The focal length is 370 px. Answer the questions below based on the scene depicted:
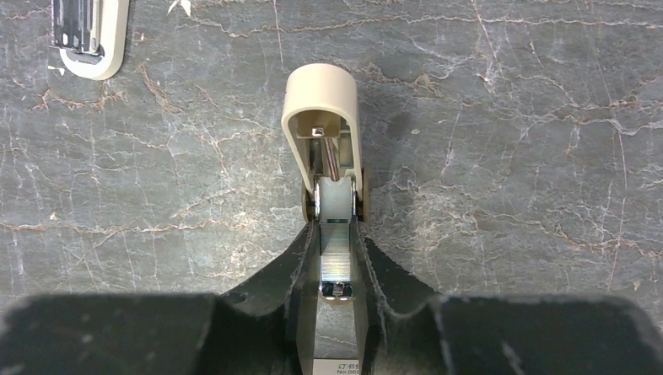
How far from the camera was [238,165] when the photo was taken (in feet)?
0.579

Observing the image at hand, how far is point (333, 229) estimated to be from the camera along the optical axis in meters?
0.153

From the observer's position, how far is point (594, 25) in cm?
15.1

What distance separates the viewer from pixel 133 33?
0.176 m

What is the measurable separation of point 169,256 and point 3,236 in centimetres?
9.4

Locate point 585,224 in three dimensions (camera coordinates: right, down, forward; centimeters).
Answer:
(11.4, 1.7, 16.0)

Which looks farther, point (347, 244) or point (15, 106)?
point (15, 106)

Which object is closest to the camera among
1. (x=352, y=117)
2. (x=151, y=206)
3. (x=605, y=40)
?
(x=352, y=117)

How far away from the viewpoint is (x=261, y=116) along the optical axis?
0.173 meters

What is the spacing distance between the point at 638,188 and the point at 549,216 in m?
0.039

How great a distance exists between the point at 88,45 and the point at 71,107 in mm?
38

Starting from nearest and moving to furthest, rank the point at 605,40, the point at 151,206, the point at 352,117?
the point at 352,117
the point at 605,40
the point at 151,206

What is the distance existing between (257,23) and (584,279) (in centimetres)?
19.0

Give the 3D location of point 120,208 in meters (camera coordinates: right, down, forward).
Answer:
(-0.107, 0.011, 0.186)

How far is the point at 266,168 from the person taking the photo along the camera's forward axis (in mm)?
175

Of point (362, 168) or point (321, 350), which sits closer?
point (362, 168)

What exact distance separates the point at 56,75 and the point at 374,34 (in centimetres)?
15.8

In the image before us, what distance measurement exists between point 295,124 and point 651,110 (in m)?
0.154

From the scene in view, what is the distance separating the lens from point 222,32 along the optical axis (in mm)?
171

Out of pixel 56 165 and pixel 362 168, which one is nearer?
pixel 362 168

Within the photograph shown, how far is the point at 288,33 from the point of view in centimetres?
16.7

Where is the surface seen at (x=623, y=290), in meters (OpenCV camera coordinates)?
(0.132, 0.046, 0.160)

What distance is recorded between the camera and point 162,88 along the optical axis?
177mm
